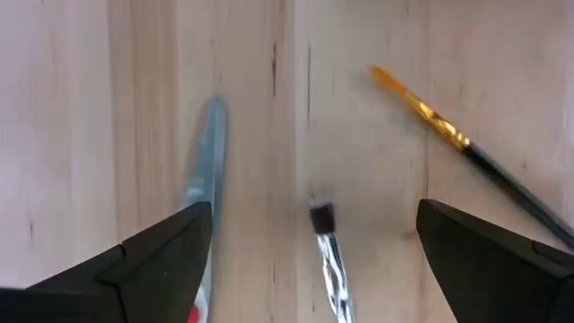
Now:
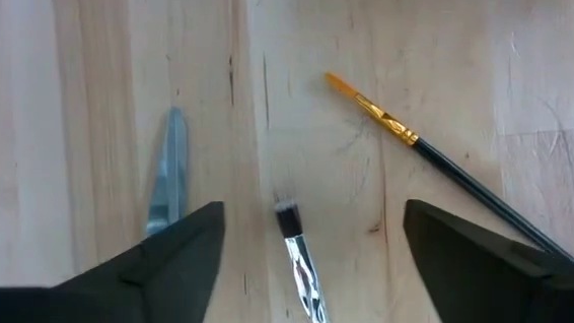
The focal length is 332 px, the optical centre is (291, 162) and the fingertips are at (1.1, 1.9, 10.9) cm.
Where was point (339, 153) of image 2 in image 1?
[380, 151]
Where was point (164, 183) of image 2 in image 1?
[202, 168]
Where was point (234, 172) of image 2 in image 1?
[271, 164]
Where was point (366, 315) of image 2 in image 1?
[395, 320]
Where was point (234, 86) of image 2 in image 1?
[276, 77]
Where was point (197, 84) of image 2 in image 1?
[239, 72]
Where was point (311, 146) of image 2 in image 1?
[352, 143]
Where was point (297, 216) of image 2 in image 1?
[331, 214]
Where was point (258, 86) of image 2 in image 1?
[300, 77]
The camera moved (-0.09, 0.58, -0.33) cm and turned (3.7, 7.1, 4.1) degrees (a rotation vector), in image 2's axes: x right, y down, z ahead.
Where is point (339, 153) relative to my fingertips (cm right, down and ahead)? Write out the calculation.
Match in image 1: (380, 151)
Lens distortion: small
With the camera's turn undone = (380, 151) rotated by (-3.7, -7.1, -4.1) degrees = (337, 168)
Shift in y = 168 - 153 = 15 px
Pixels from centre = 168 - 162 = 6 px
Depth = (focal length * move down - pixels from centre * move ahead) / shift = (332 * 0.58 - 6 * (-0.33)) / 15 = (192.56 - (-1.98)) / 15 = 194.54 / 15 = 13.0 cm
Right of the camera = (x - centre x) * depth / focal length = (339 - 291) * 13.0 / 332 = 1.9 cm
Down from the camera = (y - centre y) * depth / focal length = (153 - 162) * 13.0 / 332 = -0.4 cm
Offset = (right, down, depth) - fingertips = (1.9, -0.4, 13.0) - (1.1, 1.9, 10.9) = (0.8, -2.3, 2.1) cm
Is that point where the fingertips would close? no
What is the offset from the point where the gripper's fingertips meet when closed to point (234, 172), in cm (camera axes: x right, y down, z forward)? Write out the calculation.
Match in image 1: (271, 164)
Lens distortion: small
With the camera's turn undone = (271, 164) rotated by (-3.7, -7.1, -4.1) degrees = (230, 189)
Shift in y = 189 - 172 = 17 px
Pixels from centre = 189 - 162 = 27 px
Depth = (focal length * move down - pixels from centre * move ahead) / shift = (332 * 0.58 - 27 * (-0.33)) / 17 = (192.56 - (-8.91)) / 17 = 201.47 / 17 = 11.9 cm
Right of the camera = (x - centre x) * depth / focal length = (234 - 291) * 11.9 / 332 = -2.0 cm
Down from the camera = (y - centre y) * depth / focal length = (172 - 162) * 11.9 / 332 = 0.4 cm
Offset = (right, down, depth) - fingertips = (-2.0, 0.4, 11.9) - (1.1, 1.9, 10.9) = (-3.1, -1.5, 1.0) cm
Is that point where the fingertips would close? maybe
